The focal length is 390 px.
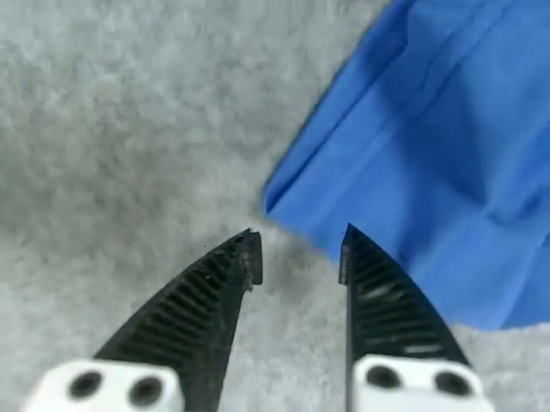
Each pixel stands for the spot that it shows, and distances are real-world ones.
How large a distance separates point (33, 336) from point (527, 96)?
20.9cm

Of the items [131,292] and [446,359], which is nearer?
[446,359]

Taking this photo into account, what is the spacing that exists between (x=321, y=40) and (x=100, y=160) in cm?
8.2

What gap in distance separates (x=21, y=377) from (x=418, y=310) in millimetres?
183

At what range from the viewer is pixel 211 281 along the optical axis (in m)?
0.107

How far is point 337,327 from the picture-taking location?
6.48 inches

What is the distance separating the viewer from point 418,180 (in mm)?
134

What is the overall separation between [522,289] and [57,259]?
0.180 metres

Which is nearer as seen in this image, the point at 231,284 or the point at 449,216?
the point at 231,284

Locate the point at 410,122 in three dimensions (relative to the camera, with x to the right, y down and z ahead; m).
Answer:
(0.045, -0.025, 0.125)

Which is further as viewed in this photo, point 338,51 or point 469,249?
point 469,249

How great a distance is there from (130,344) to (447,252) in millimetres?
111

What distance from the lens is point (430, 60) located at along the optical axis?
11.7 centimetres

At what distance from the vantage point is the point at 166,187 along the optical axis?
13.8cm

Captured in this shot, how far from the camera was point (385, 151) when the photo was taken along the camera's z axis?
129mm

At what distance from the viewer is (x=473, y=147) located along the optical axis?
126 mm

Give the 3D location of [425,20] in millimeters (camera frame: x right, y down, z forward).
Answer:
(44, -51, 111)

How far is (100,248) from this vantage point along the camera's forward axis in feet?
0.490

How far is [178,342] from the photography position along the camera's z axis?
8.8cm

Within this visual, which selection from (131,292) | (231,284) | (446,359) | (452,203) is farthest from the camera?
(131,292)

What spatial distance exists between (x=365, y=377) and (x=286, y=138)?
3.08 inches

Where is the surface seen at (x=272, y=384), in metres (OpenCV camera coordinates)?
(0.001, 0.085, 0.180)

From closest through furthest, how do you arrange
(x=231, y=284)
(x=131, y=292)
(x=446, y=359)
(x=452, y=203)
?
(x=446, y=359), (x=231, y=284), (x=452, y=203), (x=131, y=292)
